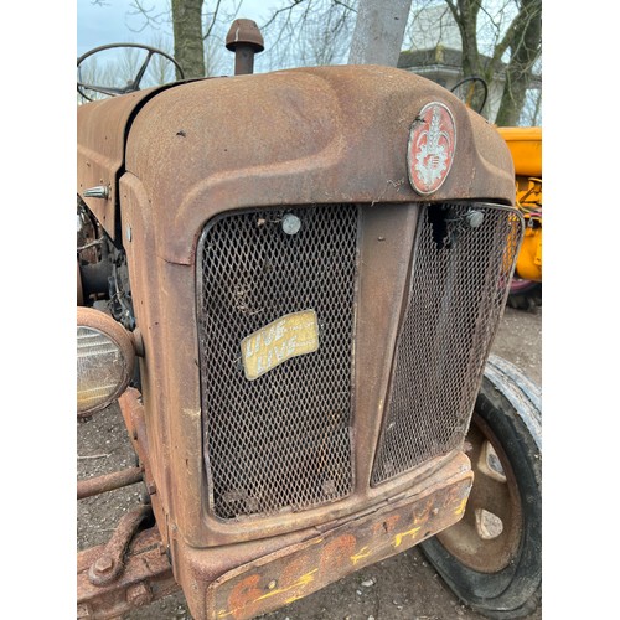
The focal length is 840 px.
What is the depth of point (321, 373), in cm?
155.6
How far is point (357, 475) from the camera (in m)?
1.646
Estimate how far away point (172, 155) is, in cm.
133.4
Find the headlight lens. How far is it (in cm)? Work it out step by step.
Position in the image: (101, 361)
Edges: (99, 409), (103, 314)
Apparent size = sqrt((103 - 99)^2 + (409 - 314)^2) = 95 px
True size ≈ 17.2 cm
Distance = focal length * true size / apparent size = 840 * 17.2 / 95 = 152.1 cm
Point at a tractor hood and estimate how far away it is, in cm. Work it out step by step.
Position in the image: (279, 148)
Edges: (78, 155), (499, 137)
Apparent size = sqrt((499 - 78)^2 + (155 - 137)^2) = 421 px
True size ≈ 68.3 cm
Distance = focal length * true size / apparent size = 840 * 68.3 / 421 = 136.3 cm
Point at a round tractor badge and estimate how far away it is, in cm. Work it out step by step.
Position in the image: (430, 148)
Edges: (423, 194), (438, 103)
Apparent size = sqrt((438 - 423)^2 + (194 - 103)^2) = 92 px
True size ≈ 15.2 cm
Distance = focal length * true size / apparent size = 840 * 15.2 / 92 = 138.8 cm
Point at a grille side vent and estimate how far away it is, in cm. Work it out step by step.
Position in the image: (445, 330)
Edges: (403, 471), (482, 206)
Apparent size = sqrt((482 - 403)^2 + (471 - 206)^2) = 277 px
True size ≈ 55.8 cm
Distance = focal length * true size / apparent size = 840 * 55.8 / 277 = 169.2 cm
